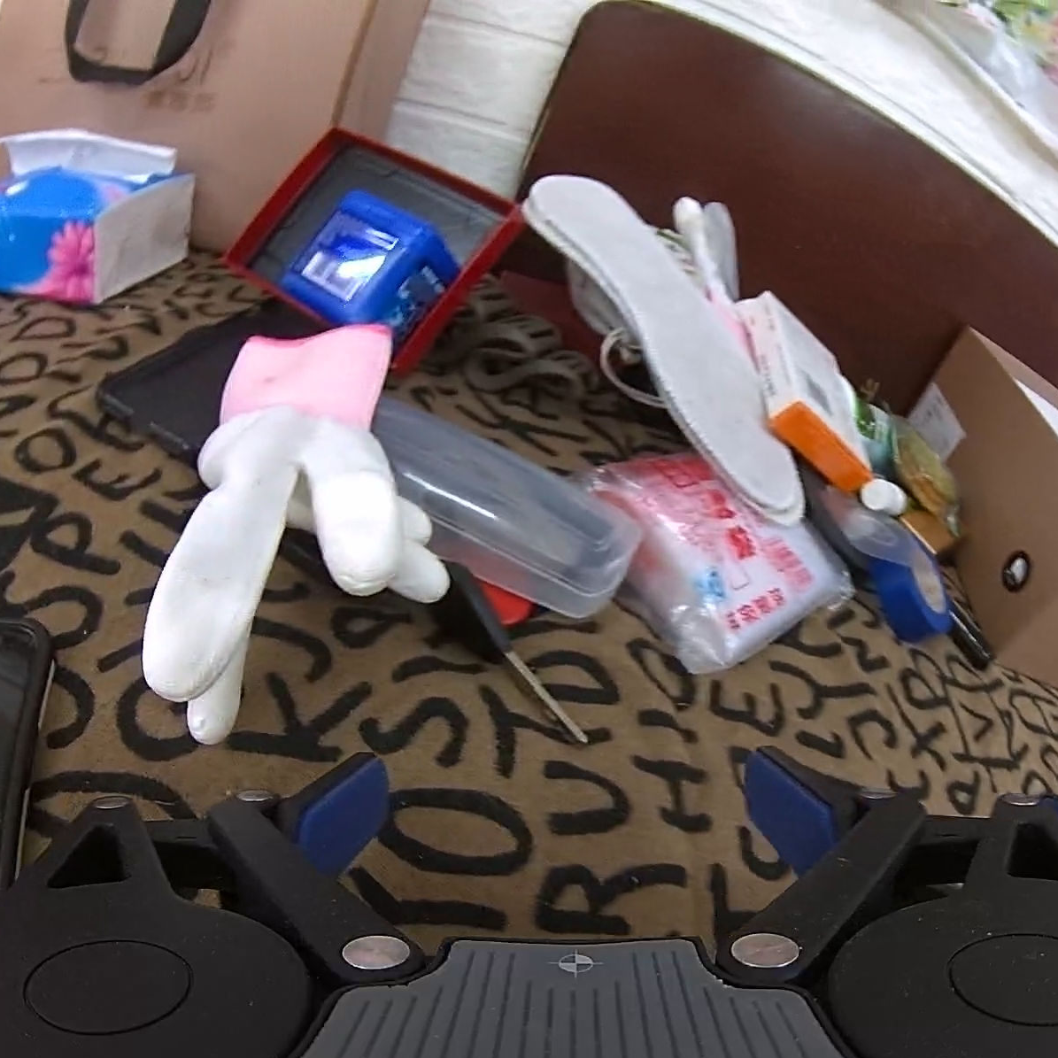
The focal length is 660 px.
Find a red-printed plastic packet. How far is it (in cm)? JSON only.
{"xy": [722, 550], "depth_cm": 25.3}
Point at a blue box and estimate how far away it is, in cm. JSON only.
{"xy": [367, 258], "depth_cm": 24.2}
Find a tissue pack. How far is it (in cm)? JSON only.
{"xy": [66, 231], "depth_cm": 22.6}
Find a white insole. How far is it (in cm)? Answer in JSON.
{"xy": [668, 328], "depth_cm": 29.1}
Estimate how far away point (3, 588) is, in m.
0.153
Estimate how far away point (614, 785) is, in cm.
19.2
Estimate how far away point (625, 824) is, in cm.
18.4
